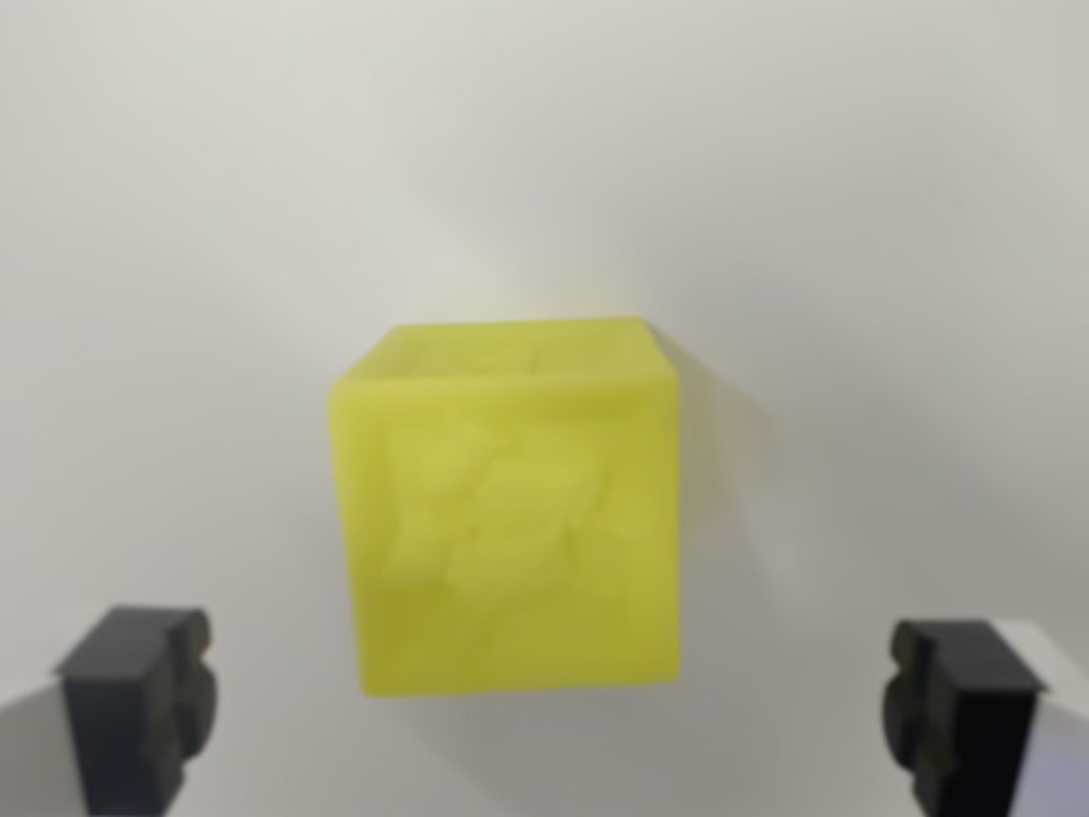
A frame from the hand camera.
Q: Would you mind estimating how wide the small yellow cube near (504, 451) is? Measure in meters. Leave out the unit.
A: 0.052
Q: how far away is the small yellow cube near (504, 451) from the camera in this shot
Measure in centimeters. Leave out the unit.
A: 13.3
